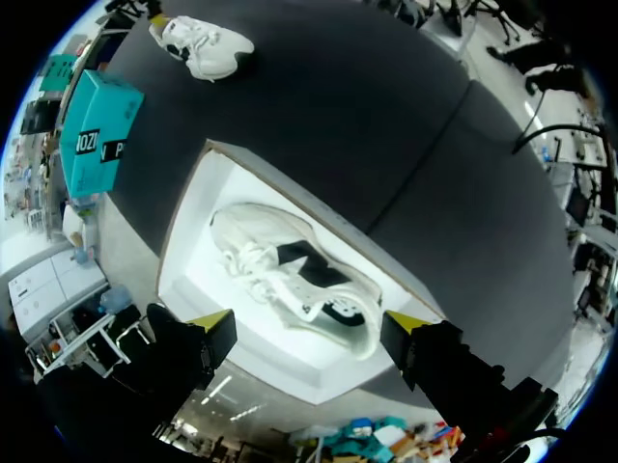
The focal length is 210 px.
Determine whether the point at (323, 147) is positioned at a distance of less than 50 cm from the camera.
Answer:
yes
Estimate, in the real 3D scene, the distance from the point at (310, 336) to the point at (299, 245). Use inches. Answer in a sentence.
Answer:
A straight line from the point at (310, 336) to the point at (299, 245) would be 7.9 in long.
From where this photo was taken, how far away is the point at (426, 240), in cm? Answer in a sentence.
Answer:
The camera sees the point at (426, 240) at a depth of 28.5 cm.
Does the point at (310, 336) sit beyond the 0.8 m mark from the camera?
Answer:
no
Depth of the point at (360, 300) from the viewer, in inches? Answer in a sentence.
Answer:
The depth of the point at (360, 300) is 9.4 in.
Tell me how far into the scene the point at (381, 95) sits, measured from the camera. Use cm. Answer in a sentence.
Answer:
From where the picture was taken, the point at (381, 95) is about 23.9 cm away.
